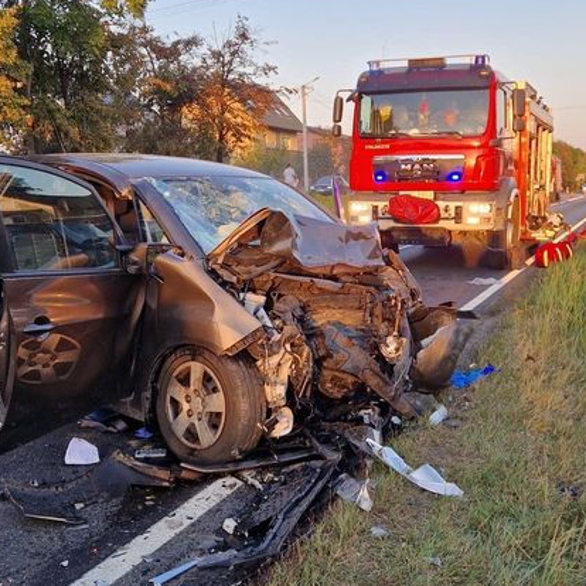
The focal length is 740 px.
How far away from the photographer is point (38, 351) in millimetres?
3838

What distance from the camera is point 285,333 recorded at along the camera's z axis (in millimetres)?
4016

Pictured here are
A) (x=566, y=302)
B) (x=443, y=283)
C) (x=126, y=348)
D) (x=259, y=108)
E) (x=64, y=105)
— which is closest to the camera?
(x=126, y=348)

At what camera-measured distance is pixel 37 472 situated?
168 inches

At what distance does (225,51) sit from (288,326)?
23.8m

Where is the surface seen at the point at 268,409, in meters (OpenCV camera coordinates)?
(-0.13, 0.63, 4.01)

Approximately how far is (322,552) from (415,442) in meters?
1.41

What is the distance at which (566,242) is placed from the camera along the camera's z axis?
12.7 metres

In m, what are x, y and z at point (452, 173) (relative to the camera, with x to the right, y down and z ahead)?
(2.48, -1.86, 11.55)

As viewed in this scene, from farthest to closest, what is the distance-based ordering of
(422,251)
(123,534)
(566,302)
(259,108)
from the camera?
(259,108)
(422,251)
(566,302)
(123,534)

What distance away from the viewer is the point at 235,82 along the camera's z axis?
26.3 m

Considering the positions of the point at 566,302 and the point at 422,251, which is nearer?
the point at 566,302

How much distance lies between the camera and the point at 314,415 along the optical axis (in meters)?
4.47

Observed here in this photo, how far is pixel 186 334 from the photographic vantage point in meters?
4.04

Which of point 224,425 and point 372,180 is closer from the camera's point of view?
point 224,425

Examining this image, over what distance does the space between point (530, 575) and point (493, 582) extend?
16cm

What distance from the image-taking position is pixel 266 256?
431 centimetres

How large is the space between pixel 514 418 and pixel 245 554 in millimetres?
2184

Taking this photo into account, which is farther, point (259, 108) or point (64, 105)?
point (259, 108)

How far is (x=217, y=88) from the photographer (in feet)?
85.3

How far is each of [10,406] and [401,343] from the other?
2257 mm

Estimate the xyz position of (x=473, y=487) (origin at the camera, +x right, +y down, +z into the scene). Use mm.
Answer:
(894, 964, 3678)

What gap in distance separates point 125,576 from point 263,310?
155 cm
